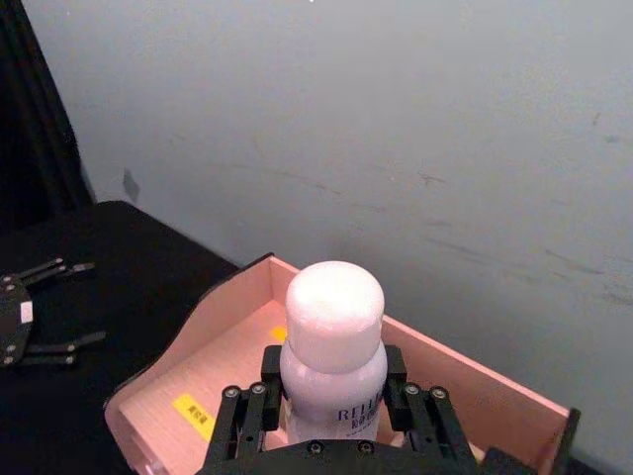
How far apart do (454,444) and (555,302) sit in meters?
0.253

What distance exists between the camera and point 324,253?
1.557ft

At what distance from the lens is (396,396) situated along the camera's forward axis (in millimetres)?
140

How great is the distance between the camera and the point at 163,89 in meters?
0.546

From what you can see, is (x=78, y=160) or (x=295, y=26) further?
(x=78, y=160)

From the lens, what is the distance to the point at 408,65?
12.17 inches

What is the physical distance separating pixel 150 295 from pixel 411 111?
0.431 metres

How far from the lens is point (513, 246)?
318 mm

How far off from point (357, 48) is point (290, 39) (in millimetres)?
78

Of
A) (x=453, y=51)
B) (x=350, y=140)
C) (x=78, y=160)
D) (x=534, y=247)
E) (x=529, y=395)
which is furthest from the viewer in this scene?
(x=78, y=160)

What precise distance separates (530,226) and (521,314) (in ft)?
0.280

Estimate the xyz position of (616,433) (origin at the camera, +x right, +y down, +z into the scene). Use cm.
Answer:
(25.7, 16.6, 32.8)

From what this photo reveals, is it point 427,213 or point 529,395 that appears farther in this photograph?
point 427,213

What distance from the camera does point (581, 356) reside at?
12.57 inches

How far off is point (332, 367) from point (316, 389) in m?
0.012

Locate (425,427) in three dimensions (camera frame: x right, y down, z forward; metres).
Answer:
(0.035, 0.060, 0.122)

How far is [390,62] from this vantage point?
31.8 cm

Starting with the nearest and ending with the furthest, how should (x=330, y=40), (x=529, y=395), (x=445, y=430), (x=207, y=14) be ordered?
(x=445, y=430) < (x=529, y=395) < (x=330, y=40) < (x=207, y=14)

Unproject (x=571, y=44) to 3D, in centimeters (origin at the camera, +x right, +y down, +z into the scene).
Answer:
(15.9, -12.0, 23.8)

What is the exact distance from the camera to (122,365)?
445 mm

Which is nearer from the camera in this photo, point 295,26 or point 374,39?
point 374,39

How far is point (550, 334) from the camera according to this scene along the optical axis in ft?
1.078

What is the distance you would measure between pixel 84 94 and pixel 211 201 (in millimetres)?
368
